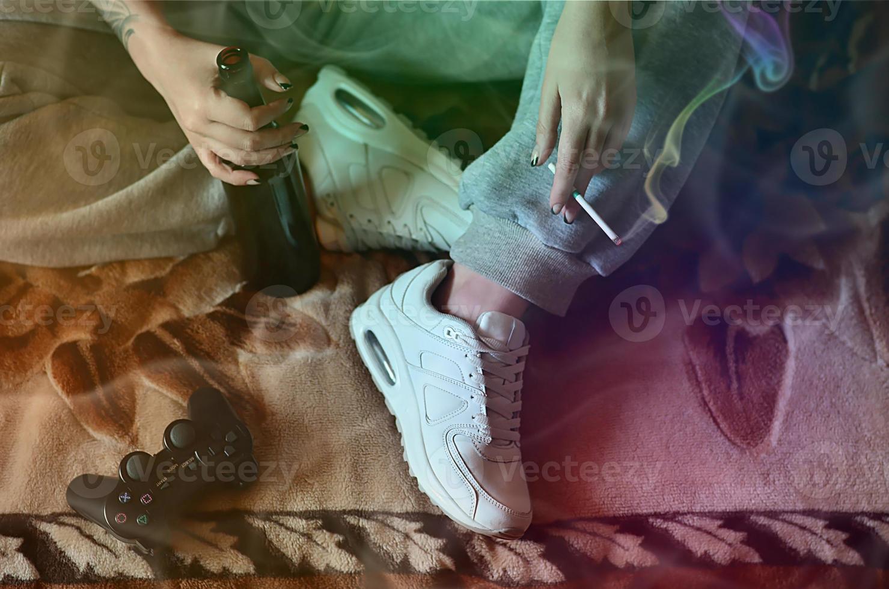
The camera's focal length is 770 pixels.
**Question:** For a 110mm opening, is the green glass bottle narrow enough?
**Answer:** Yes

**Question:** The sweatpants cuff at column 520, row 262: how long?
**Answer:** 110mm

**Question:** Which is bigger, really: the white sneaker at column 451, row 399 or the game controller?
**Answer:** The white sneaker

